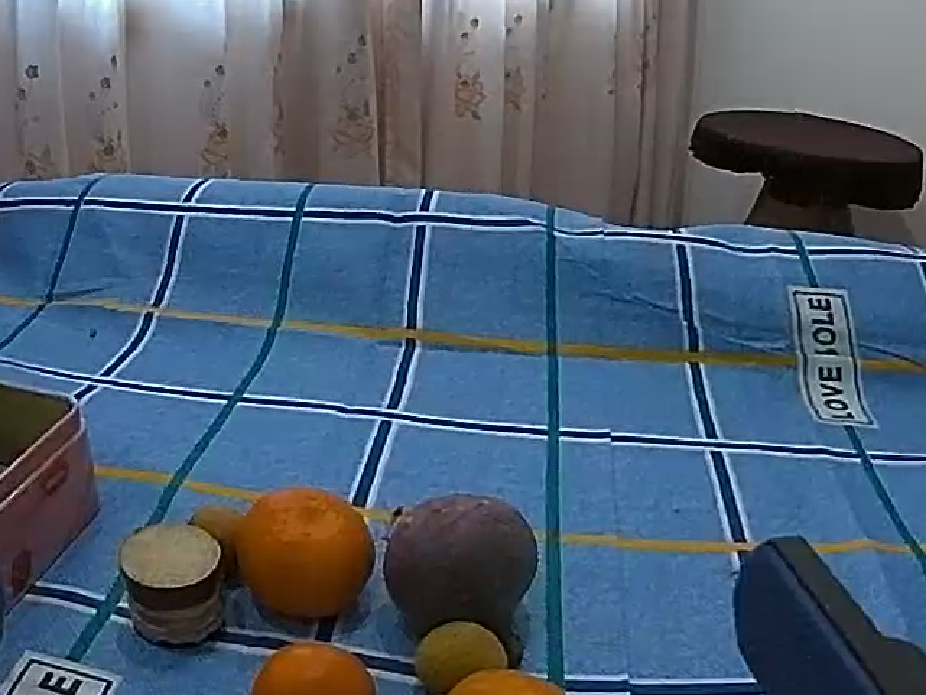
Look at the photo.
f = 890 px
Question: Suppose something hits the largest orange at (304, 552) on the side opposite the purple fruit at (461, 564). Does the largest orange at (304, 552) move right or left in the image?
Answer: right

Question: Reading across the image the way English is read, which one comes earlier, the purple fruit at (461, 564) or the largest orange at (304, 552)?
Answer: the largest orange

